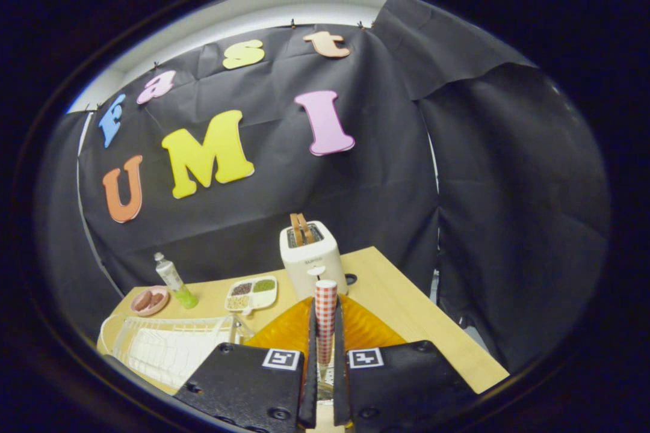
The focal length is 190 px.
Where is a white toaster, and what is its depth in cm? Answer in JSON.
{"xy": [313, 256], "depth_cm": 37.6}
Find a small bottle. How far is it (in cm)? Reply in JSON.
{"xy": [167, 269], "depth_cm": 39.7}
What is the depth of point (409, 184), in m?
0.731
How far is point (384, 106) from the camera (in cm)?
62.5
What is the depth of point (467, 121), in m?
0.440
